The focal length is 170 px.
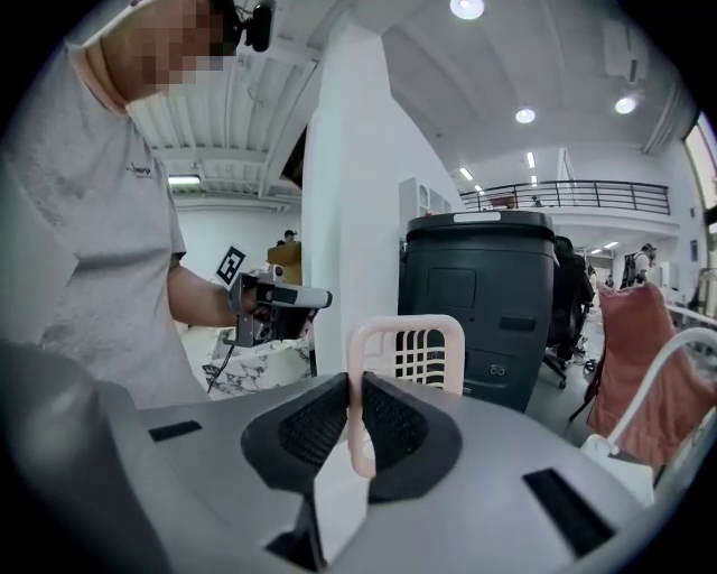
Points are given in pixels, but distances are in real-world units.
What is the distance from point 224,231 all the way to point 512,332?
14.574 ft

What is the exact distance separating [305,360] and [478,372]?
690mm

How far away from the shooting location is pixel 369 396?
98 mm

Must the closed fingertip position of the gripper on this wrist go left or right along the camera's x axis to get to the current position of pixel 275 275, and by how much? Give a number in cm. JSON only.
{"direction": "left", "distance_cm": 12.9}

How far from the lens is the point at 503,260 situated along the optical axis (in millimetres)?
401

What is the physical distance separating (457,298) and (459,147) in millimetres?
5349

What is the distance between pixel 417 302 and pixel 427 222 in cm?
27.2

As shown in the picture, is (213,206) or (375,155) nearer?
(375,155)

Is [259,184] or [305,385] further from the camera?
[259,184]

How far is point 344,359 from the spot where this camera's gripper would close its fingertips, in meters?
0.386

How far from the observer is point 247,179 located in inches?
96.06

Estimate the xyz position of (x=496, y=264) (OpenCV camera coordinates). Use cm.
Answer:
(40.5, -7.2, 41.3)

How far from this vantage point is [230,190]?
8.746ft

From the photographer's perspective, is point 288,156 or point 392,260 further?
point 288,156

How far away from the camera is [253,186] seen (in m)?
2.699

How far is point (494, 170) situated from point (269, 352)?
6.483 meters

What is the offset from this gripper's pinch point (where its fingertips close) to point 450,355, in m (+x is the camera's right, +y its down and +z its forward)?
(0.080, 0.000, 0.012)

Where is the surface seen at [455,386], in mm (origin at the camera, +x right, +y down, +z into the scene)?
(78, 79, 115)

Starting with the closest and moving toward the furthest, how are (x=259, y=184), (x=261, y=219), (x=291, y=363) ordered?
1. (x=291, y=363)
2. (x=259, y=184)
3. (x=261, y=219)

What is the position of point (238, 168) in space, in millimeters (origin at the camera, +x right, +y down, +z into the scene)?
(-1957, -1946, 2059)

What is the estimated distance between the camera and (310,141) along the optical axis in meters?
1.189

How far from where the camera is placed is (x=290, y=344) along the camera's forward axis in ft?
2.306

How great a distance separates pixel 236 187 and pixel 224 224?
0.849 metres

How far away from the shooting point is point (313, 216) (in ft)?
1.839

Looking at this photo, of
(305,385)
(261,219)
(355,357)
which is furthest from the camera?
(261,219)

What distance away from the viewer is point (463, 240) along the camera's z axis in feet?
1.530

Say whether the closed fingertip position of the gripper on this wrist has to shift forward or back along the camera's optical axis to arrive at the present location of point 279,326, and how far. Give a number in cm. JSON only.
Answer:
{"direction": "forward", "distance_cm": 14.3}
